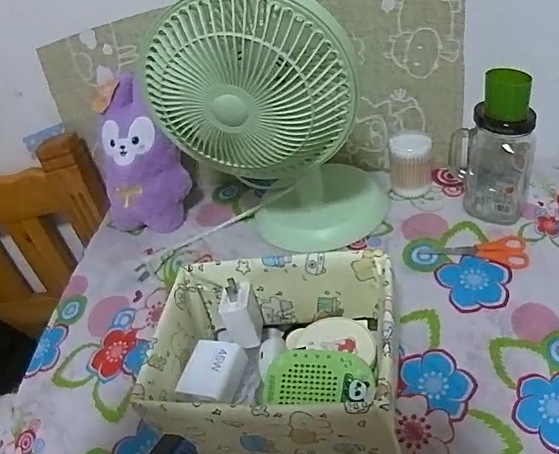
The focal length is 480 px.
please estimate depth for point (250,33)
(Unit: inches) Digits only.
15.1
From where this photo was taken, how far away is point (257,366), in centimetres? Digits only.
42.8
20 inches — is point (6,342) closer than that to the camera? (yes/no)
No.
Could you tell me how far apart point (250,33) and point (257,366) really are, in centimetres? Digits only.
29.2
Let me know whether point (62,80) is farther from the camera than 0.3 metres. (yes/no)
Yes.
